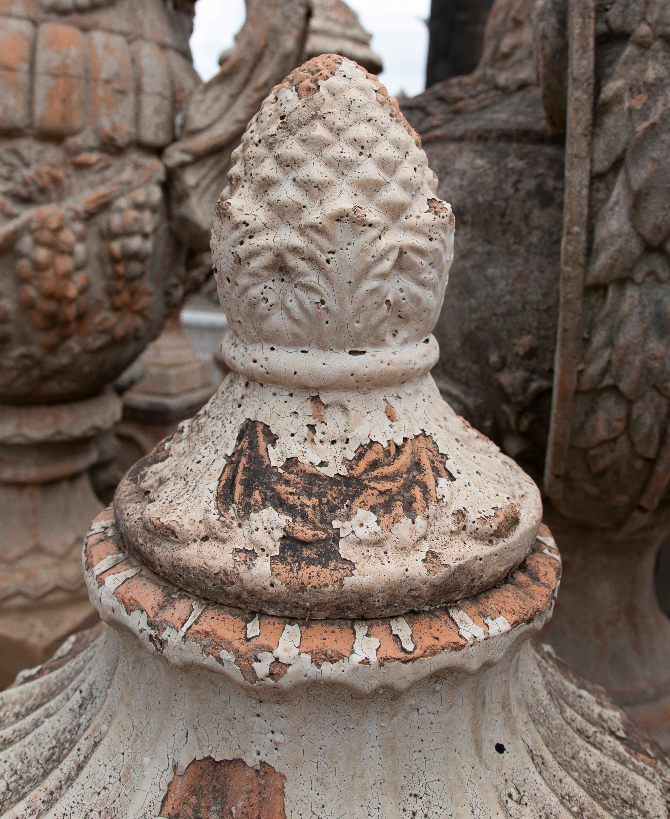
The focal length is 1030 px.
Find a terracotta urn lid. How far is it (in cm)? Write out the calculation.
Pixel: (328, 386)
Endpoints: (328, 616), (332, 55)
Span in pixels = √((332 - 328)² + (616 - 55)²) = 561 px
True span ≈ 29.0 cm
Distance = focal length × true span / span in pixels = 1030 × 29.0 / 561 = 53.2 cm
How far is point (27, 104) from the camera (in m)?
0.791
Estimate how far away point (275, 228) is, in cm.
52.5
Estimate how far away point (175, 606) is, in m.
0.517
